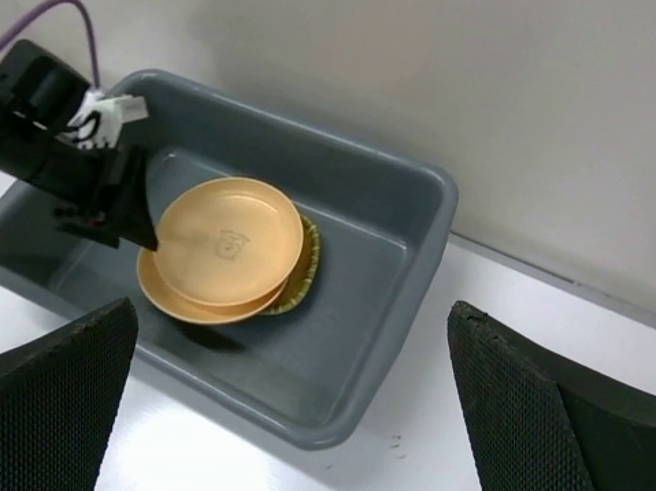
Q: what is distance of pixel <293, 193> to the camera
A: Approximately 81.3 centimetres.
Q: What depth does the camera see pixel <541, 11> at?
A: The camera is 49.4 centimetres from pixel <541, 11>.
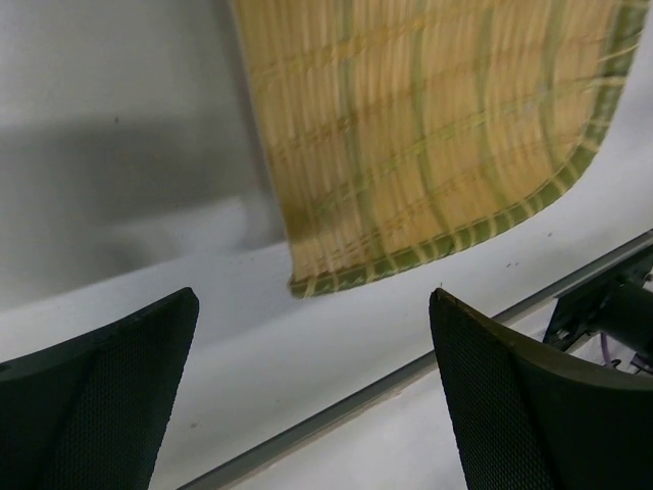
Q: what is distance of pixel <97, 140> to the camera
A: Approximately 13.0 centimetres.
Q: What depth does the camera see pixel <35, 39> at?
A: The camera is 11.1 centimetres from pixel <35, 39>.
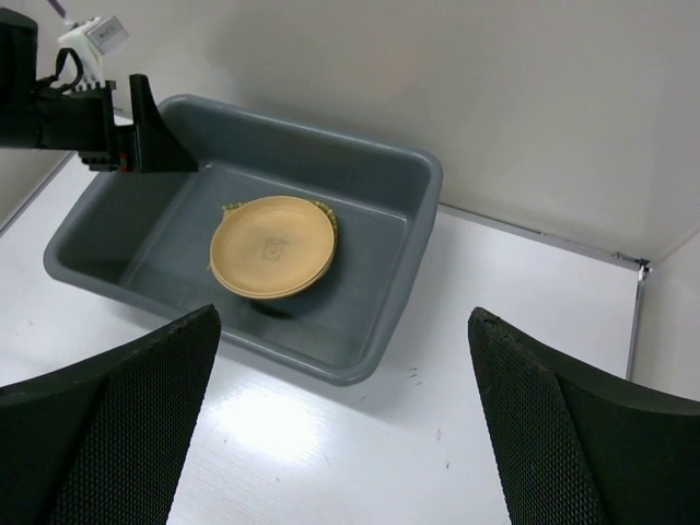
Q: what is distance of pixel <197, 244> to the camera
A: Approximately 76.6 centimetres.
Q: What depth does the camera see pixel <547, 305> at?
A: The camera is 68.7 centimetres from pixel <547, 305>.
